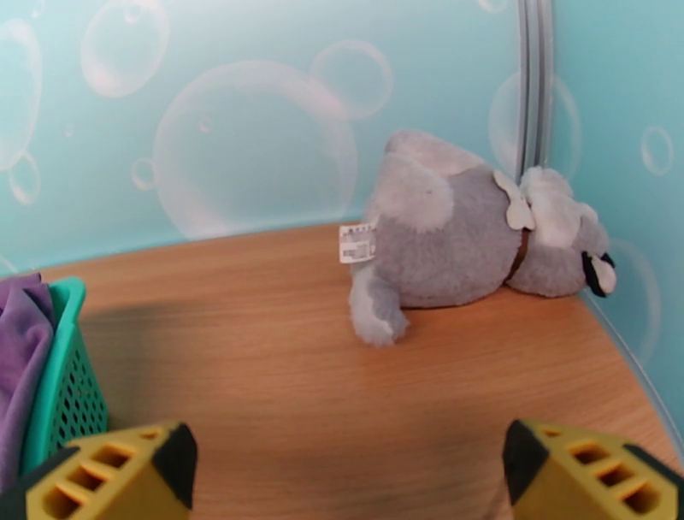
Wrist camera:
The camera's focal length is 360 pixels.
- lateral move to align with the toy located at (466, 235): right: 0.079 m
